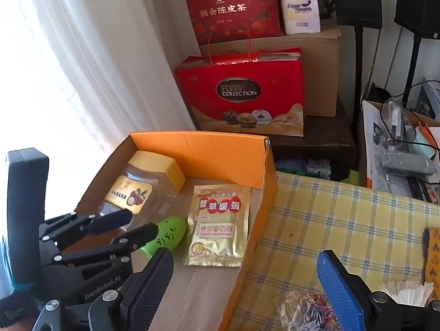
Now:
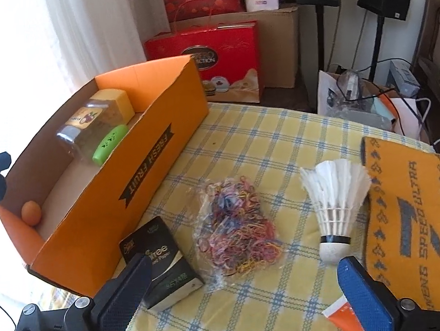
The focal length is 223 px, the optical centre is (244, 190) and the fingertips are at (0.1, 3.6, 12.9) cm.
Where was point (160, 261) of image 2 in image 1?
out of view
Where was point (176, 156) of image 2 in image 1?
[253, 249]
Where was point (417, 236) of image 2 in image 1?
out of view
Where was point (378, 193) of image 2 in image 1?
[433, 287]
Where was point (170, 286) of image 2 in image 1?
out of view
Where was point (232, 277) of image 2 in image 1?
out of view
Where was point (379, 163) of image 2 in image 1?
[438, 255]
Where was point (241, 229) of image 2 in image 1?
out of view
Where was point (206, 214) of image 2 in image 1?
[299, 322]
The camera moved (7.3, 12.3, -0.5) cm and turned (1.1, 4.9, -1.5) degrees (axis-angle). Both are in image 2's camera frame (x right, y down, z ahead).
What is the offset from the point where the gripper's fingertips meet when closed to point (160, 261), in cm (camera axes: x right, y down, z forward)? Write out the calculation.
Match in image 1: out of view, so can't triangulate
Depth by eye ≈ 16.8 cm
Right of the camera ≈ -6.9 cm
Down from the camera ≈ 5.8 cm
From the fingertips = (right, down, depth) − fingertips = (-6.9, 5.8, 16.8) − (0.1, 3.6, 12.9) = (-7.0, 2.2, 3.9) cm
Between the fingers? no
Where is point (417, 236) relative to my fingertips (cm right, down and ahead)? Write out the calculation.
Match in image 1: out of view, so can't triangulate
Depth by eye ≈ 16.7 cm
Right of the camera ≈ 17.0 cm
Down from the camera ≈ 4.5 cm
From the fingertips = (right, down, depth) − fingertips = (17.0, 4.5, 16.7) − (0.1, 3.6, 12.9) = (16.9, 0.9, 3.8) cm
Between the fingers? no
